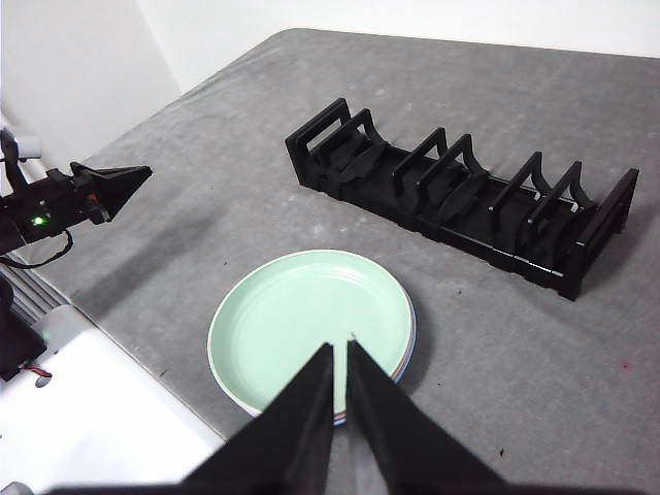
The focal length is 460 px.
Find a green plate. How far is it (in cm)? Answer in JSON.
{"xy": [290, 321], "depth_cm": 50.2}
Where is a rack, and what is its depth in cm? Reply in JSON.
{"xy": [464, 201], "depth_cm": 56.1}
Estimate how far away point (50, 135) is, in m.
1.454
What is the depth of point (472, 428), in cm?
39.2
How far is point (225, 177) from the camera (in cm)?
74.8
